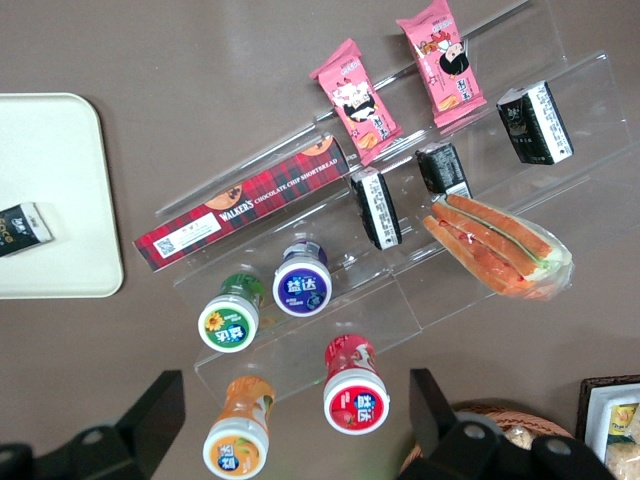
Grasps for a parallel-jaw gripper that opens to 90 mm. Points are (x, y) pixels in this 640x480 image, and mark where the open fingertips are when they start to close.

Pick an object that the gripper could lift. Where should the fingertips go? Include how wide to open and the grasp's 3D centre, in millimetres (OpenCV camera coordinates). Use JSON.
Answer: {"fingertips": [[490, 140], [573, 117]], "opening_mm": 82, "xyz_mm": [204, -110, 377]}

